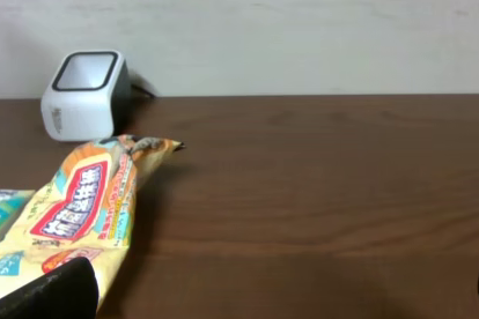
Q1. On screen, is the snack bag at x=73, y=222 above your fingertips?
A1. yes

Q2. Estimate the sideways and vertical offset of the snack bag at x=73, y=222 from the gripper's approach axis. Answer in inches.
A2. 6.7 to the left, 4.3 down

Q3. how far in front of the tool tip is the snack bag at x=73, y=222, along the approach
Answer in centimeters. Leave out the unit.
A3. 18.1

